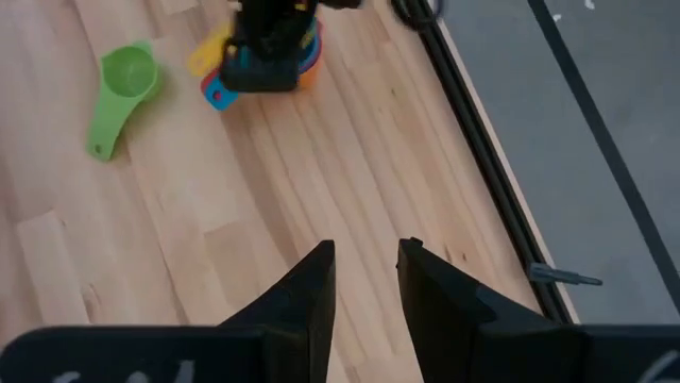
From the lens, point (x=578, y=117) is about 1.446 m away.
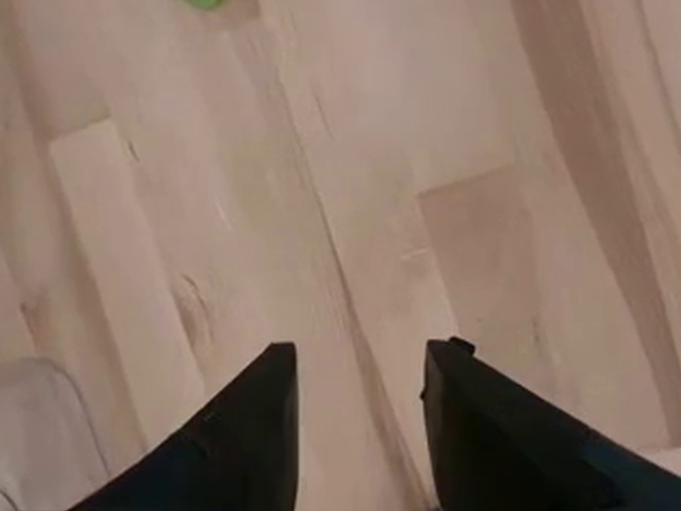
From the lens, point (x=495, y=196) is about 0.330 m away.
